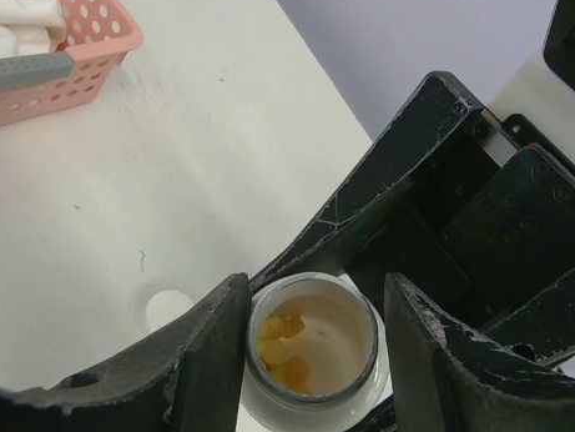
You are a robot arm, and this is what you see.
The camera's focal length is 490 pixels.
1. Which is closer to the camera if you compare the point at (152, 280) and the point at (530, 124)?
the point at (530, 124)
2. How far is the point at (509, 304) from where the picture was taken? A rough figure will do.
approximately 0.16 m
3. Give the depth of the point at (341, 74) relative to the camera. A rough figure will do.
approximately 0.69 m
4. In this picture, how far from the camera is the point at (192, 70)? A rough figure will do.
approximately 0.50 m
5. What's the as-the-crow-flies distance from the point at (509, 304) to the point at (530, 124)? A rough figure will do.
approximately 0.06 m
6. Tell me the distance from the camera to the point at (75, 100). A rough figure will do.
approximately 0.39 m
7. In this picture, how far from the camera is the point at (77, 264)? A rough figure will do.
approximately 0.34 m
